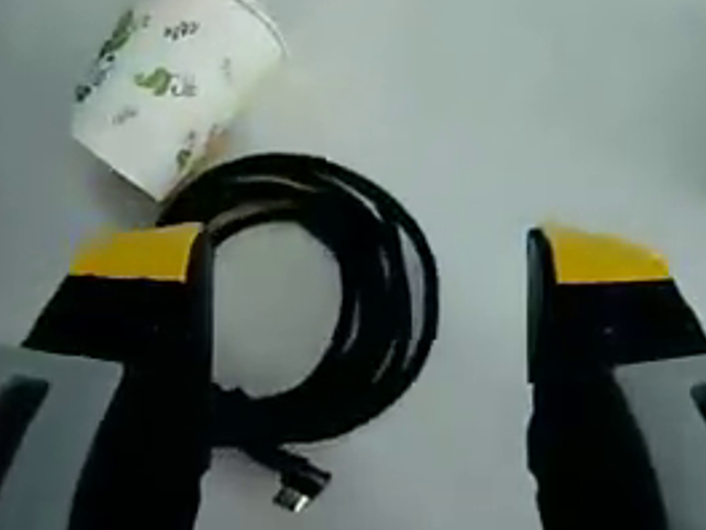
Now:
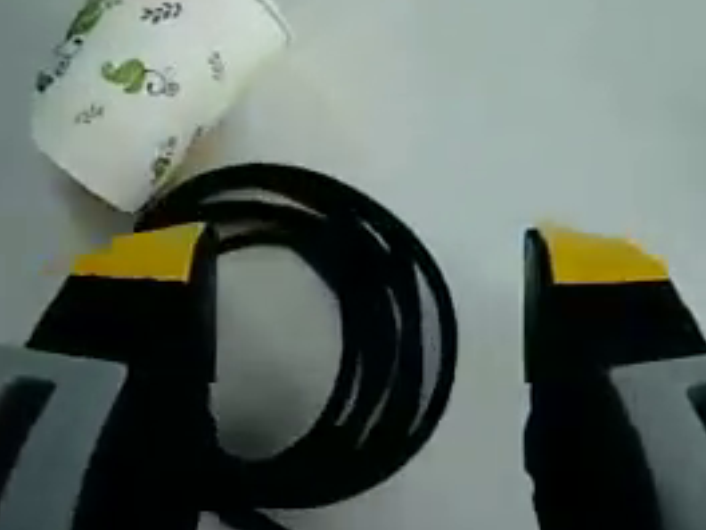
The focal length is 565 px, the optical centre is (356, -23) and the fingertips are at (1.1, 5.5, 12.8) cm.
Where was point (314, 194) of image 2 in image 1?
[312, 175]
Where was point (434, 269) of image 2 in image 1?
[418, 232]
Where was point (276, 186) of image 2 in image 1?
[280, 171]
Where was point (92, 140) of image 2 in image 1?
[126, 137]
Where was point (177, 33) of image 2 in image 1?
[195, 46]
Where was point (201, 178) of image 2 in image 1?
[215, 170]
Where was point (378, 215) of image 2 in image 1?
[368, 188]
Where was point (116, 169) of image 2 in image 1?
[146, 161]
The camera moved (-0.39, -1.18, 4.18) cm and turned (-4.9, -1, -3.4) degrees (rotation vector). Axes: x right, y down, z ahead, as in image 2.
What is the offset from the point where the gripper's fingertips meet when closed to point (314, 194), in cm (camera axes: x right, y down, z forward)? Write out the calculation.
Match in image 1: (312, 175)
Lens distortion: small
Corrected for the turn = (312, 175) rotated by (4.9, 1, 3.4) degrees = (313, 119)
Shift in y = 119 - 194 = -75 px
Pixels from centre = 119 - (-23) = 142 px
Depth = (focal length * move down - pixels from centre * move ahead) / shift = (565 * (-1.18) - 142 * 4.18) / (-75) = (-666.7 - 593.56) / (-75) = -1260.26 / (-75) = 16.8 cm
Right of the camera ~ -1.3 cm
Down from the camera ~ 6.8 cm
Offset = (right, down, depth) - fingertips = (-1.3, 6.8, 16.8) - (1.1, 5.5, 12.8) = (-2.4, 1.3, 4.0) cm
Between the fingers? no
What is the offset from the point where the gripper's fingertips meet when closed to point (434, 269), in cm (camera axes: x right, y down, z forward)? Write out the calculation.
Match in image 1: (418, 232)
Lens distortion: too large to triangulate
Depth by eye ~ 14.3 cm
Right of the camera ~ 2.2 cm
Down from the camera ~ 8.2 cm
Offset = (right, down, depth) - fingertips = (2.2, 8.2, 14.3) - (1.1, 5.5, 12.8) = (1.1, 2.7, 1.5) cm
Between the fingers? no
